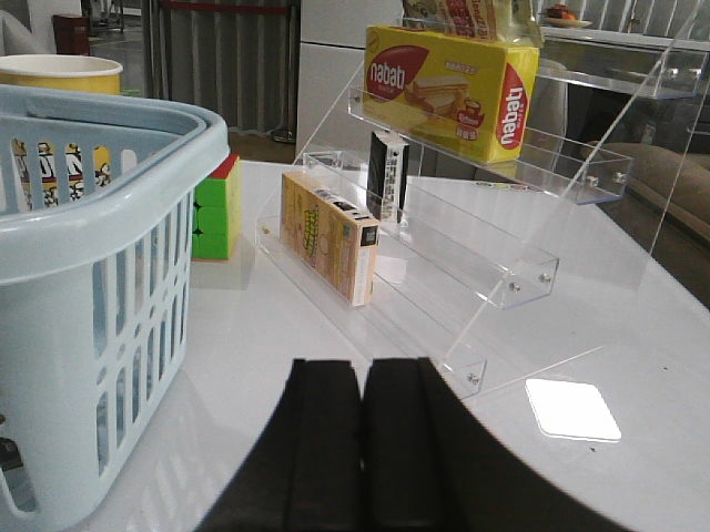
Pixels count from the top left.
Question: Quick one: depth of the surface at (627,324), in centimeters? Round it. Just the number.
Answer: 53

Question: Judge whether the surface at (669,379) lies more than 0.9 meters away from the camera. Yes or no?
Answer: no

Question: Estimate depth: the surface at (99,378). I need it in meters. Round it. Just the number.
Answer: 0.26

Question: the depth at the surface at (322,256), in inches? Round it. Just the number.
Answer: 21

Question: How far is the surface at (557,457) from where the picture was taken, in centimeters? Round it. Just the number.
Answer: 36

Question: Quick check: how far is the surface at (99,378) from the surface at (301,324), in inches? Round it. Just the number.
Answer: 9

